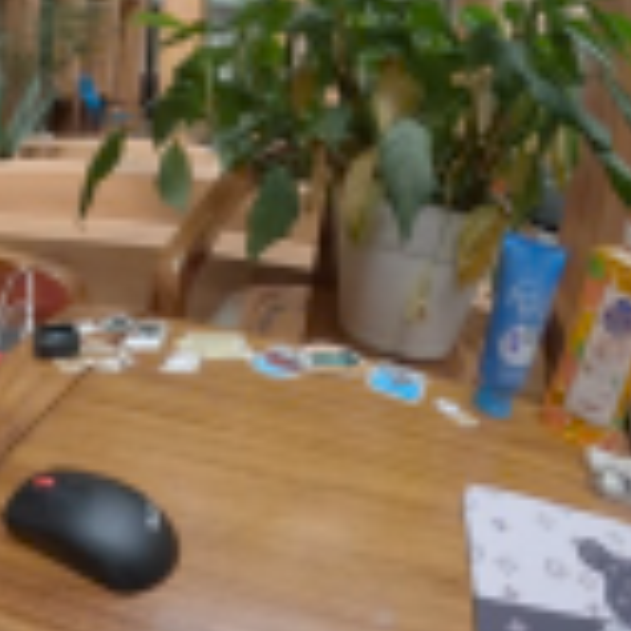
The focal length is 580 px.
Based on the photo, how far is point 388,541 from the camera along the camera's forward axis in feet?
1.07

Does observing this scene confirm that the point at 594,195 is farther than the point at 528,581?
Yes

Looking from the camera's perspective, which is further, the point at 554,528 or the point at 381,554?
the point at 554,528

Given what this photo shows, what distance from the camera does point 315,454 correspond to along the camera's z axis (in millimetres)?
398

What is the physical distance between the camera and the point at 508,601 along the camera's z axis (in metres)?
0.29

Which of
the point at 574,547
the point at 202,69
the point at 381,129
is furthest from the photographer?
the point at 202,69

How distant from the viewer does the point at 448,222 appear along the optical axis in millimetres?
875

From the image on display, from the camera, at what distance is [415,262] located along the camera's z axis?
35.98 inches

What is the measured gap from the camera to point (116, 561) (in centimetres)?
24.9

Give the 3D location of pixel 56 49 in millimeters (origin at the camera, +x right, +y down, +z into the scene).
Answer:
(-2472, -3015, 5289)

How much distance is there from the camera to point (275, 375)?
1.631 feet

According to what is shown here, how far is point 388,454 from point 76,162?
6.779 ft

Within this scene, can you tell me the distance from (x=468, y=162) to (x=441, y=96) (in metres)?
0.12

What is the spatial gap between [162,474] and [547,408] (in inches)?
14.18

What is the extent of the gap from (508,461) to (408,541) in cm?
15.0

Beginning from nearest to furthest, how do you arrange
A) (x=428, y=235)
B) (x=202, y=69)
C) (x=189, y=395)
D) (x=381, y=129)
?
(x=189, y=395)
(x=381, y=129)
(x=428, y=235)
(x=202, y=69)

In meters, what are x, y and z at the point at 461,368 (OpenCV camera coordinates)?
(0.262, 0.083, 1.016)

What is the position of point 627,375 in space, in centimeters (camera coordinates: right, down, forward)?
(28.4, 3.3, 46.7)

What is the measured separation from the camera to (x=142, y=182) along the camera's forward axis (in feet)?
6.41

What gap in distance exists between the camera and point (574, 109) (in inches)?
27.93

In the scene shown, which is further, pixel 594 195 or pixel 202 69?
pixel 594 195

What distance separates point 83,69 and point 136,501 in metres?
6.70

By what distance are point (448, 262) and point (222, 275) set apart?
2.536ft
